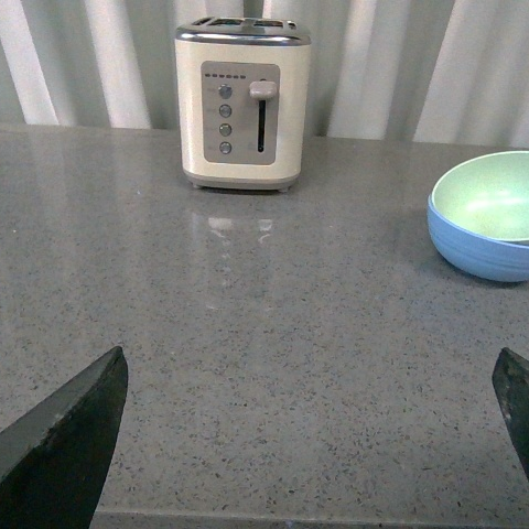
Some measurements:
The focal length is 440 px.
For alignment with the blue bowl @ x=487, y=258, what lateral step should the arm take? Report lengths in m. right by 0.173
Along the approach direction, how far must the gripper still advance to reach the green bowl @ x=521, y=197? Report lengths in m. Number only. 0.328
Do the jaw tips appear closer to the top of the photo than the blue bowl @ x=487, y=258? no
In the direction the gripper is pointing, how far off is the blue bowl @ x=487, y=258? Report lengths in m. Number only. 0.236
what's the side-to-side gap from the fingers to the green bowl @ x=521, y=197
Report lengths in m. right by 0.243
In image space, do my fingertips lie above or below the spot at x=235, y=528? above
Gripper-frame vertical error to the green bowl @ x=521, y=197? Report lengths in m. down by 0.082
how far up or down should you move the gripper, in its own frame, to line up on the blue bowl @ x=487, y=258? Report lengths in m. down by 0.100
